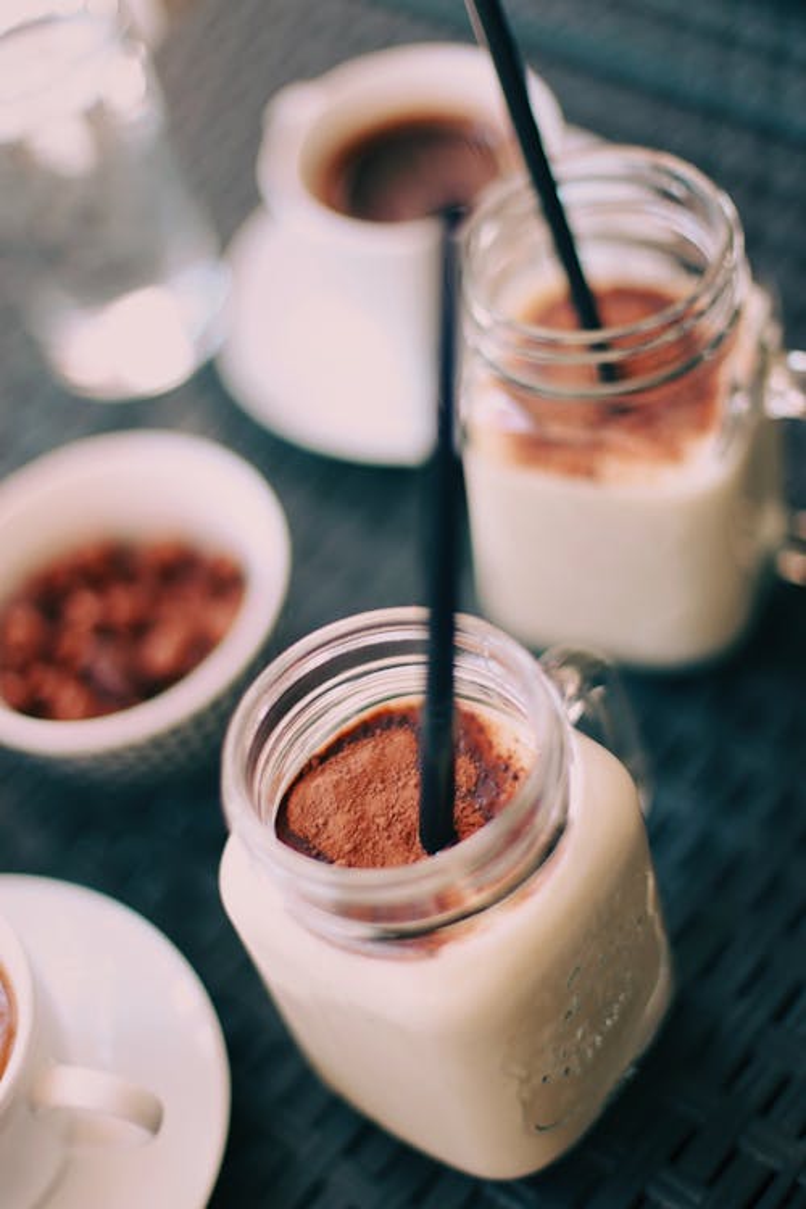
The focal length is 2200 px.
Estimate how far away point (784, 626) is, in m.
0.563
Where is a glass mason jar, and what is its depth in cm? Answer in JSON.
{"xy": [458, 927], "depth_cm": 42.6}
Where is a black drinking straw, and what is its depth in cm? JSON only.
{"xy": [439, 573], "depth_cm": 41.6}
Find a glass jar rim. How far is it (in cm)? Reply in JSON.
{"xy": [394, 874], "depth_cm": 40.8}
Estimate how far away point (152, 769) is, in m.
0.532
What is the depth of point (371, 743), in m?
0.462
